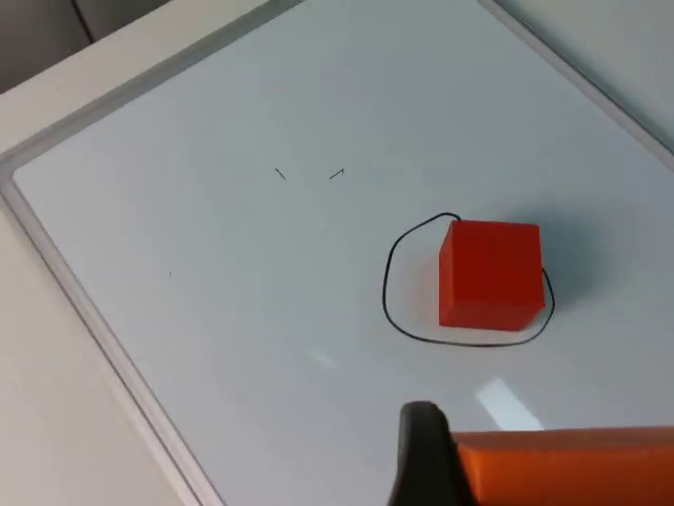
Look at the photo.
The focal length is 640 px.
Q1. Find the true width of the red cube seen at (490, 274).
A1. 6.4cm.

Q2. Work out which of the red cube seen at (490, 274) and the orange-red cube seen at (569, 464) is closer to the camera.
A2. The orange-red cube.

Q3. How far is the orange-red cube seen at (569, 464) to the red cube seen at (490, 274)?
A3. 27.3cm.

